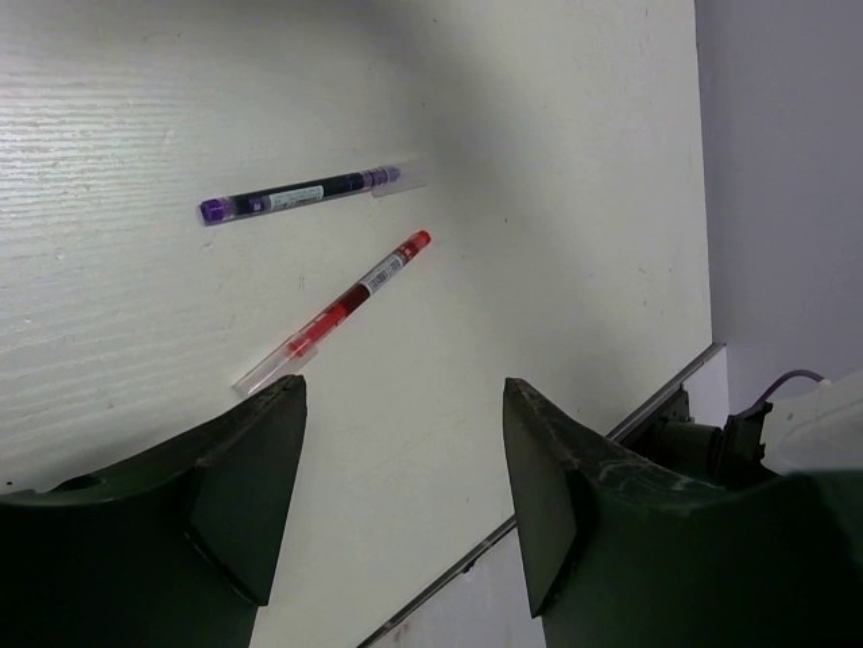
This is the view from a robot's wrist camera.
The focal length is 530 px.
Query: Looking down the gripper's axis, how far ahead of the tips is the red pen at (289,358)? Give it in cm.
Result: Roughly 6.5 cm ahead of the tips.
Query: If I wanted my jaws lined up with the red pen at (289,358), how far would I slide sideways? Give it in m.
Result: 0.057 m to the left, roughly.
